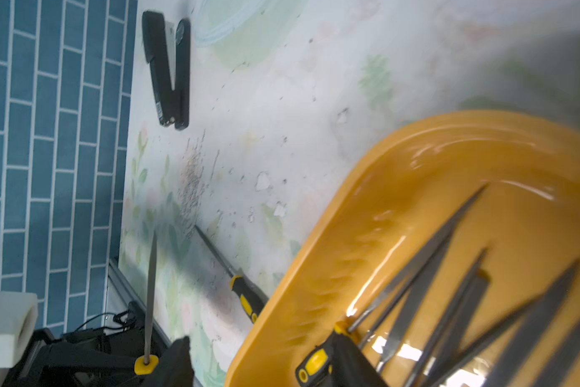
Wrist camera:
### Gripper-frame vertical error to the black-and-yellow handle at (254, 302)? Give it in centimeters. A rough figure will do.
12 cm down

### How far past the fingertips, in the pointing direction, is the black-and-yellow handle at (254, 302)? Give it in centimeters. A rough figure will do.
Approx. 13 cm

